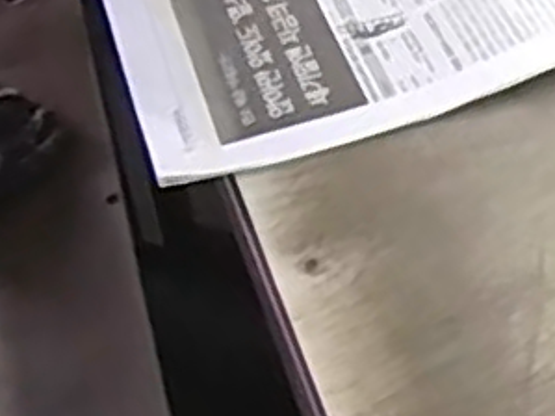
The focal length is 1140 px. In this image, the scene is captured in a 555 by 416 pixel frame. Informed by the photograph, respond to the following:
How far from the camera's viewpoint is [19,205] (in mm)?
1080

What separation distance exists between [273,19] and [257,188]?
0.449ft

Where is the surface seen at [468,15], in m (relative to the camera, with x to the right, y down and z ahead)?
(0.107, -0.107, 0.637)

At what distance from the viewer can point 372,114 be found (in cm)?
60.4

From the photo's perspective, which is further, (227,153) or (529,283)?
(227,153)

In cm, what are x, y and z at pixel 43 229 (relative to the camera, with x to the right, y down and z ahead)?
(-22.0, 2.0, 107.3)

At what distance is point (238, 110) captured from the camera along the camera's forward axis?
0.62m

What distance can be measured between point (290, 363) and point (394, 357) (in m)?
0.05

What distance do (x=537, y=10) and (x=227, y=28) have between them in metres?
0.18

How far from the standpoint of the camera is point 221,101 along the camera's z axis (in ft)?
2.04

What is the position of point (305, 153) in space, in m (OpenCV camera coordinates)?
(0.015, -0.028, 0.593)

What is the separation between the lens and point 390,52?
2.104 ft

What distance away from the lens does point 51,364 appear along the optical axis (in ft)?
3.14

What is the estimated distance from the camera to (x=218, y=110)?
615mm

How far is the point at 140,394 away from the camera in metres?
0.93

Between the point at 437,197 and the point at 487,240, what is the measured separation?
0.04 metres

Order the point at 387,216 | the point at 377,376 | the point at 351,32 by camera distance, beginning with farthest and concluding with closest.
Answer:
the point at 351,32, the point at 387,216, the point at 377,376

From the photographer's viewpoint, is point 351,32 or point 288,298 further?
point 351,32

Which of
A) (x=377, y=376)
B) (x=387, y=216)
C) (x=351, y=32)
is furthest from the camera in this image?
(x=351, y=32)

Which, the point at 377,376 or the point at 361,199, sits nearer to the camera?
the point at 377,376

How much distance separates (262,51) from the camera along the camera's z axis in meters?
0.65

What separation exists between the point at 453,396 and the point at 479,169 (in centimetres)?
13.8

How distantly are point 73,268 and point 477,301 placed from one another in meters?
0.60
